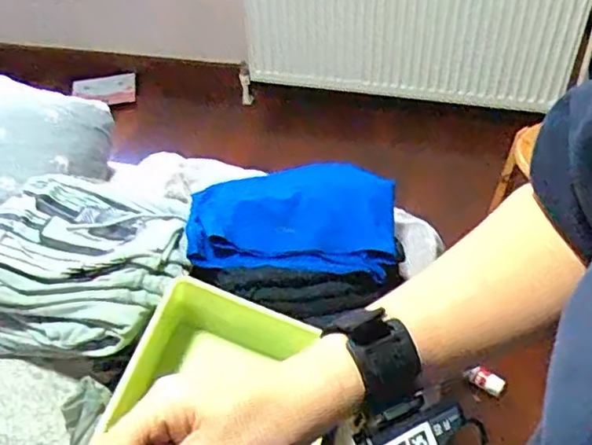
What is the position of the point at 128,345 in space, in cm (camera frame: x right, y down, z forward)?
(-21.1, 15.4, 78.6)

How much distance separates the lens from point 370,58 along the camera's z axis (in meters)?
2.23

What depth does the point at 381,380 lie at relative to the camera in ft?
1.11

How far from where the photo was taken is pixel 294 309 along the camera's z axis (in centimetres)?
89.6

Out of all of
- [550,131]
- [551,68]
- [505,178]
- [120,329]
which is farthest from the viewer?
[551,68]

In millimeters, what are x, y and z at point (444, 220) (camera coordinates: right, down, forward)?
(426, -6, 1788)

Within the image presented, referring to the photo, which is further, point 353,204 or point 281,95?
point 281,95

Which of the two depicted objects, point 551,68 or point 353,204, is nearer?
point 353,204

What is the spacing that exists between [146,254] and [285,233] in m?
0.20

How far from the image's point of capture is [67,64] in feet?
6.39

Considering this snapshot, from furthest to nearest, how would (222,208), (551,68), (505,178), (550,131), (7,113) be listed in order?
1. (551,68)
2. (505,178)
3. (7,113)
4. (222,208)
5. (550,131)

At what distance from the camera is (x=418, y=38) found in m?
2.17

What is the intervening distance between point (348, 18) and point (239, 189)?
5.387 ft

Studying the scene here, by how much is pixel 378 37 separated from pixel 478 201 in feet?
2.73

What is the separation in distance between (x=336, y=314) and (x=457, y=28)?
1.50 metres

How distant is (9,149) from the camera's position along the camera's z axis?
100.9cm

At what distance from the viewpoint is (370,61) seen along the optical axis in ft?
7.29

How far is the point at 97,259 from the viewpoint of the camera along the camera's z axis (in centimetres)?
80.4

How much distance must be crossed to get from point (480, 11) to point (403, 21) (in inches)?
10.70

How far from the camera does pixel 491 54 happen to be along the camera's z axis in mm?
2090

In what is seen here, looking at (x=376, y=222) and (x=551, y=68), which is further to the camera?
(x=551, y=68)

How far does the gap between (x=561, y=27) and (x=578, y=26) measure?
4.6cm

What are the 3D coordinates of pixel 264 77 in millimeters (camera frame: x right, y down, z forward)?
(-107, -489, 2112)
